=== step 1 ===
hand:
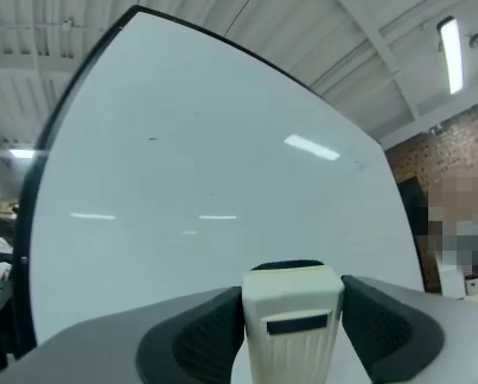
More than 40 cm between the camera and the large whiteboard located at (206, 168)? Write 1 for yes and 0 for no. 0
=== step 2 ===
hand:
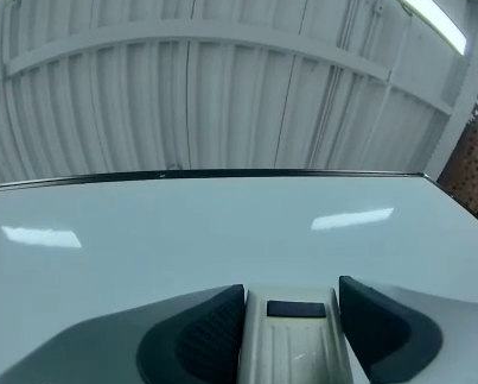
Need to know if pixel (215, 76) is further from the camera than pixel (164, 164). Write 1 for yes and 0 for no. 0
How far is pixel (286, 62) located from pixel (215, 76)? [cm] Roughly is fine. 50 cm
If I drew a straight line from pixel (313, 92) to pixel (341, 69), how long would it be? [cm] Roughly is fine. 30 cm
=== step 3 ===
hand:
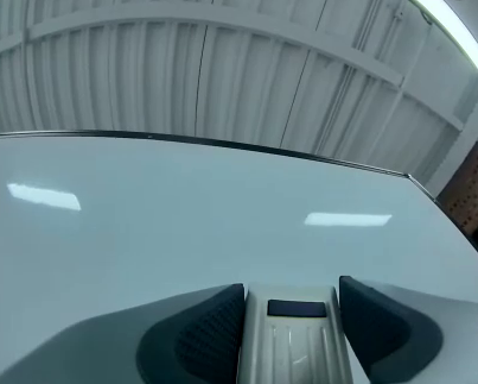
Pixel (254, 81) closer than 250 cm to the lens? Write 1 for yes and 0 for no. 1
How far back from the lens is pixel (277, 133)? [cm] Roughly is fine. 143 cm
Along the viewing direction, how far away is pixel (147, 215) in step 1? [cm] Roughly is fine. 17 cm
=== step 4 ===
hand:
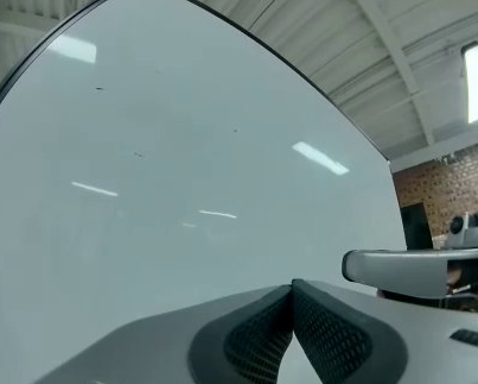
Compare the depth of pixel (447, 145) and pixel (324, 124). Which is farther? pixel (447, 145)
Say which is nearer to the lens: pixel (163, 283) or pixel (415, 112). pixel (163, 283)
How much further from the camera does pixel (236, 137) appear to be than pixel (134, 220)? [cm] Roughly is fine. 8 cm
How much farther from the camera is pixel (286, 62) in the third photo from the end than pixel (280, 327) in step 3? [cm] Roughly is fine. 101 cm
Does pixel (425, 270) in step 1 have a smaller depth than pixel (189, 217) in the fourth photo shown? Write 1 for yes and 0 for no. 0
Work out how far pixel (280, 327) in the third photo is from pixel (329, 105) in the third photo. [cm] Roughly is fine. 157 cm
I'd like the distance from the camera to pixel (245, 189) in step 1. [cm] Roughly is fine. 24 cm
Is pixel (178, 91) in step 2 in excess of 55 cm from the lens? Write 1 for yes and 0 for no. 1
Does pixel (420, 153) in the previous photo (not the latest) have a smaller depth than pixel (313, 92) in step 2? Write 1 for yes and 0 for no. 0
